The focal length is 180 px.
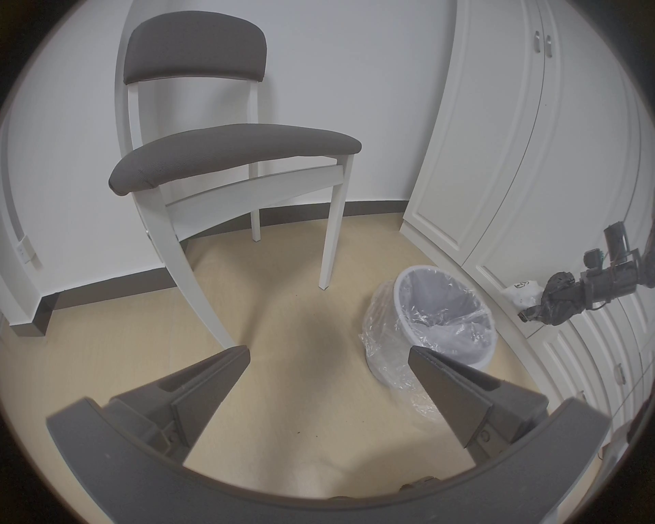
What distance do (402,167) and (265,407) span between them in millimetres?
1209

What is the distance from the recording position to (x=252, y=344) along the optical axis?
16.23 inches

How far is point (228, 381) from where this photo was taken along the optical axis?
71 millimetres

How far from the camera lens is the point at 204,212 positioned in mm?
157

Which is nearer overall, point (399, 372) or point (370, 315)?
point (399, 372)

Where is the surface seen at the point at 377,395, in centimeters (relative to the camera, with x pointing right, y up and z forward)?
(12.2, -32.4, 35.3)

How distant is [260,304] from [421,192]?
32.87 inches

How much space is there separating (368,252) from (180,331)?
29.45 inches

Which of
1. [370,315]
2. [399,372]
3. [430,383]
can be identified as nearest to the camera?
[430,383]

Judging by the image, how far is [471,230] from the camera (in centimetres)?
56.7

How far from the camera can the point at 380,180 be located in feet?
3.025

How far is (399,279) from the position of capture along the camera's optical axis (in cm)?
31.7

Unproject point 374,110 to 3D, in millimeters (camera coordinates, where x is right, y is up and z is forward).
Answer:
(215, 690, 633)

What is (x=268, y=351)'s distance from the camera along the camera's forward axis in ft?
1.329

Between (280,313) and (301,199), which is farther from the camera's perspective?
(301,199)

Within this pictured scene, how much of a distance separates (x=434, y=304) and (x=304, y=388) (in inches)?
14.29

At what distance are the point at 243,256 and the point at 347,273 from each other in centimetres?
40.7

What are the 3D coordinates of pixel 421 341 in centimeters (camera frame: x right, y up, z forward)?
(13.8, -11.7, 22.5)

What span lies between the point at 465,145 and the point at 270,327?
93.5 cm

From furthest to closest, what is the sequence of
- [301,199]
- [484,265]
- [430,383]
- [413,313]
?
[301,199] → [484,265] → [413,313] → [430,383]

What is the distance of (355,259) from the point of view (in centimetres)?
72.4

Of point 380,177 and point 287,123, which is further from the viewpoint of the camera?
point 380,177

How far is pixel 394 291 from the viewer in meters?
0.290
